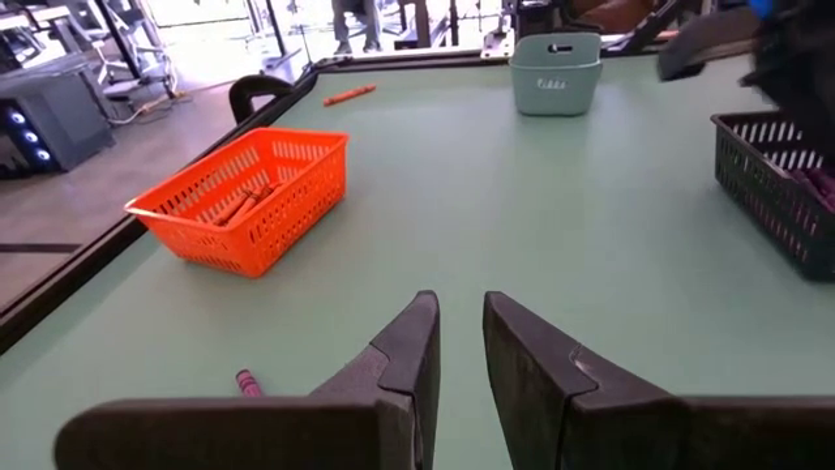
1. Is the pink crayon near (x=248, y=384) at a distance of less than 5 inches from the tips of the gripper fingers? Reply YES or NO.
NO
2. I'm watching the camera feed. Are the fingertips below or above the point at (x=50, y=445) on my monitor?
above
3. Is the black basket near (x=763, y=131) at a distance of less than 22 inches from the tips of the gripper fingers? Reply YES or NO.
YES
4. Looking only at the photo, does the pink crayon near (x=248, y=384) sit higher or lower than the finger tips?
lower
